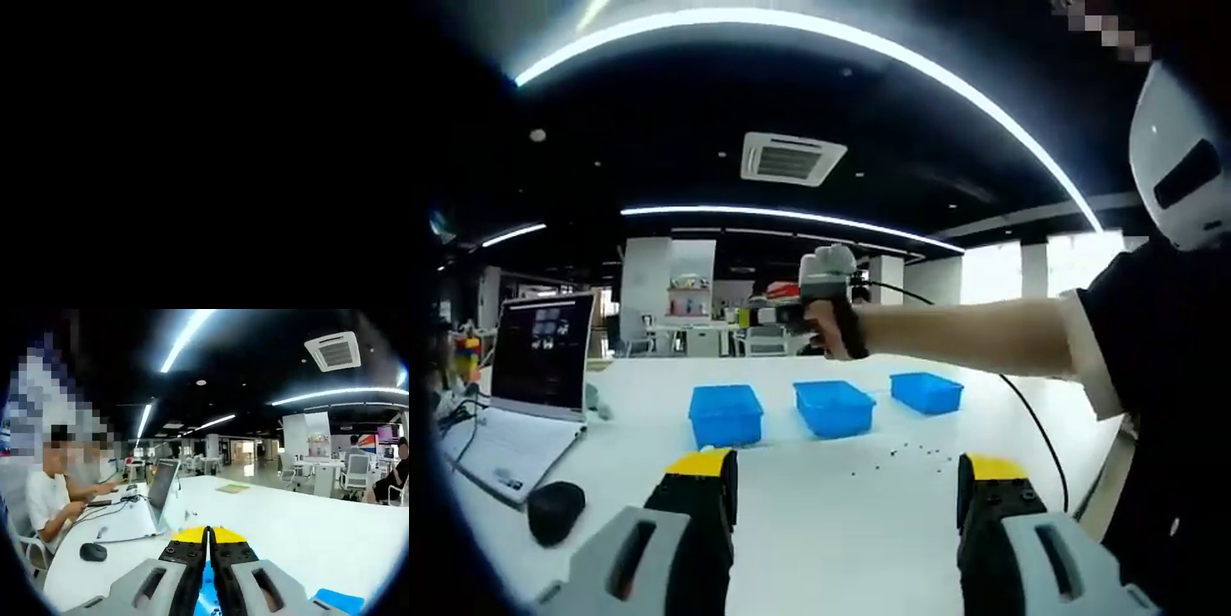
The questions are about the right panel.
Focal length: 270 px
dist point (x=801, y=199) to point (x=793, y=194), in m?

They're about 0.180 m apart.

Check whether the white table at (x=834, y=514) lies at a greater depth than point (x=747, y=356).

nope

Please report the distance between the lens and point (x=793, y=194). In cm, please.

That's 324.6 cm.

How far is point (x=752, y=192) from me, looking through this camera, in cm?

Approximately 304.5 cm.

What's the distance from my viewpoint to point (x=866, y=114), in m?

The camera is 1.670 m from point (x=866, y=114).

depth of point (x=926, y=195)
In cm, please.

Its depth is about 315.2 cm.

